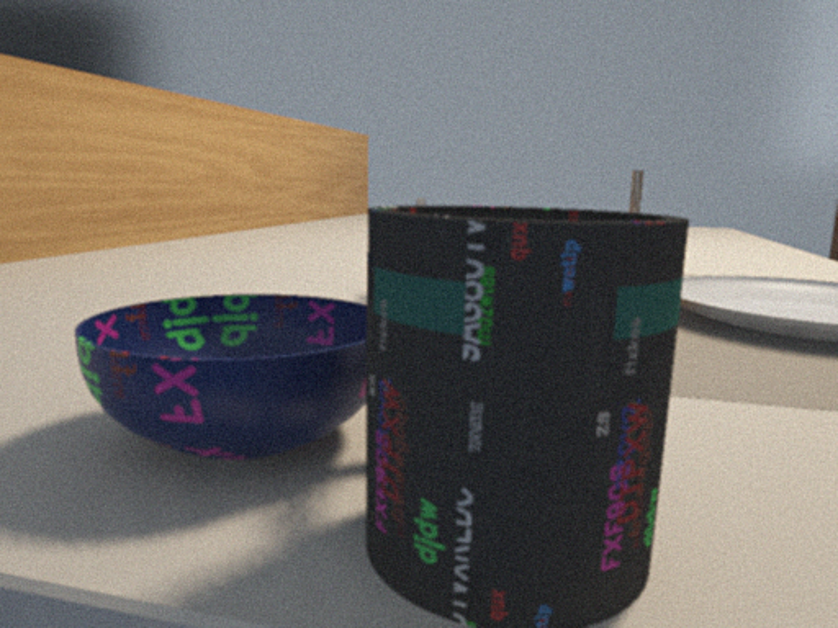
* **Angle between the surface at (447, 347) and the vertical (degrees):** 0
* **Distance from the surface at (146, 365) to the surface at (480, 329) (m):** 0.101
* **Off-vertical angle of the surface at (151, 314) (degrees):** 3
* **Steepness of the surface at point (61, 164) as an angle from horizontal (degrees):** 90
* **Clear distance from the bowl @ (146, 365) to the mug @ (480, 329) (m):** 0.005
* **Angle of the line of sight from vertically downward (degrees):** 78
